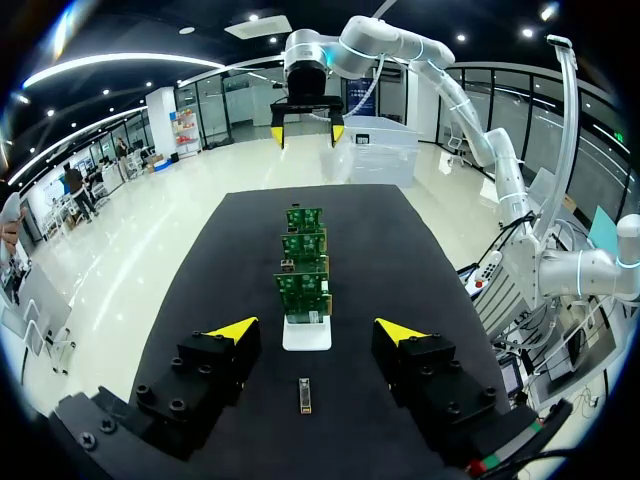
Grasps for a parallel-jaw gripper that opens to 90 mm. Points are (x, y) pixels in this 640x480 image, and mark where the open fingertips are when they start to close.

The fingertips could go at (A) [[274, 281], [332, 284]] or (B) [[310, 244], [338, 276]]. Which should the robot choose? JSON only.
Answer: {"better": "A", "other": "misses"}

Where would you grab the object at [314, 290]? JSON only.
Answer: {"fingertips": [[269, 285], [336, 288]]}

